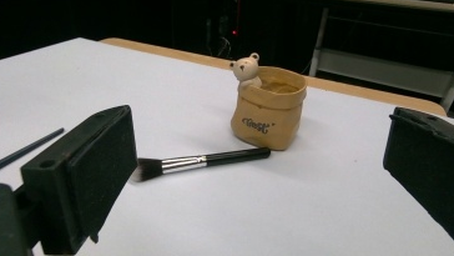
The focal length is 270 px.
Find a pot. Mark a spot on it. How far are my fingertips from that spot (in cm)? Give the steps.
Where the fingertips would meet: at (256, 121), depth: about 11.2 cm
Pot: at (268, 113), depth: about 29.2 cm
Ahead = object depth - fingertip depth = 29.2 - 11.2 = 18.0 cm
Right of the fingertips: about 2.7 cm
Down from the fingertips: about 0.1 cm
Straight-line distance = sqrt(ahead^2 + right^2 + down^2) = sqrt(18.0^2 + 2.7^2 + 0.1^2) = 18.2 cm
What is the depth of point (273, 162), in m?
0.303
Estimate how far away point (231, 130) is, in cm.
35.6
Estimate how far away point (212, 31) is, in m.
1.967
